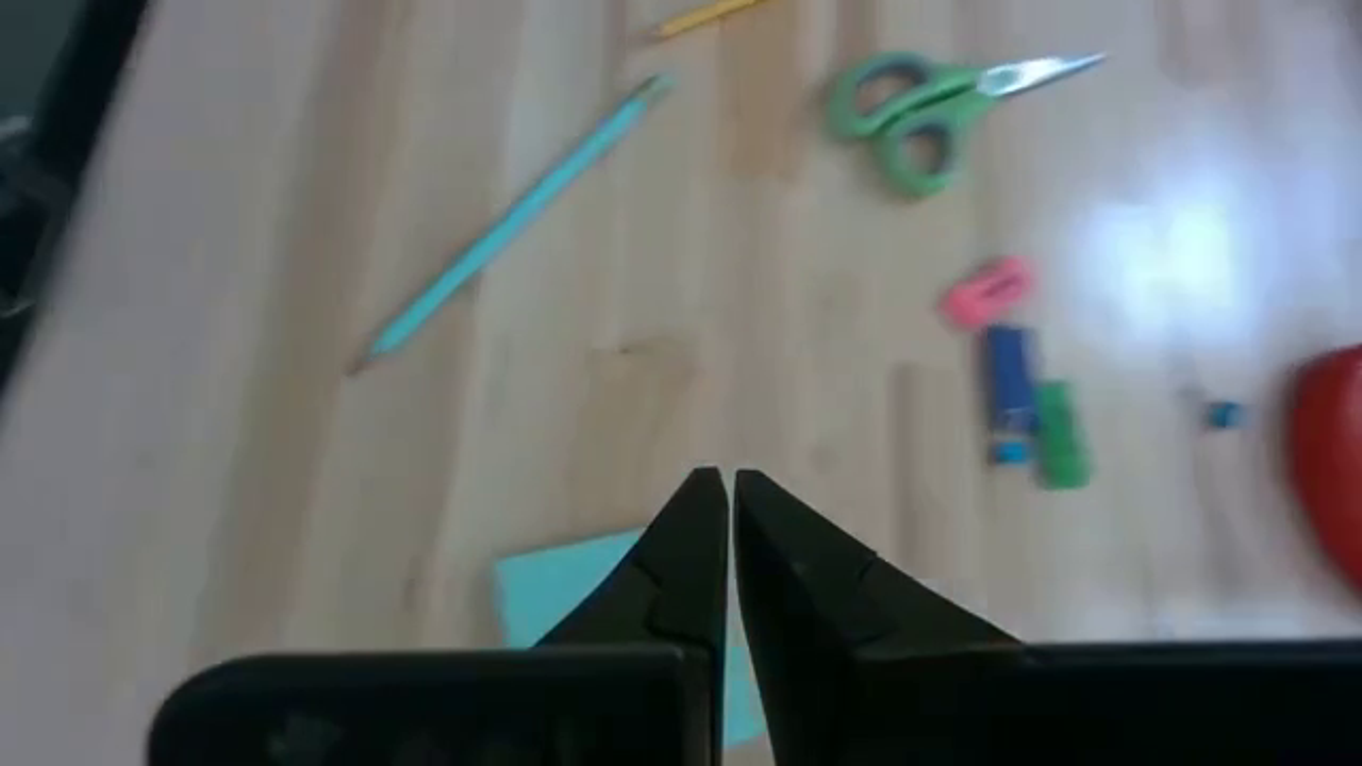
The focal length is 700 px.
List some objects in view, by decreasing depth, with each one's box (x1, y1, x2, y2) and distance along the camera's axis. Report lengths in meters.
- green scissors: [828, 53, 1104, 196], 0.348 m
- small blue cube: [1207, 402, 1245, 430], 0.344 m
- red round object: [1285, 347, 1362, 589], 0.340 m
- pink eraser: [941, 257, 1034, 330], 0.322 m
- dark blue block: [983, 326, 1036, 432], 0.313 m
- green block: [1036, 381, 1092, 489], 0.312 m
- small blue cube: [992, 440, 1030, 466], 0.306 m
- teal sticky note: [494, 530, 764, 747], 0.243 m

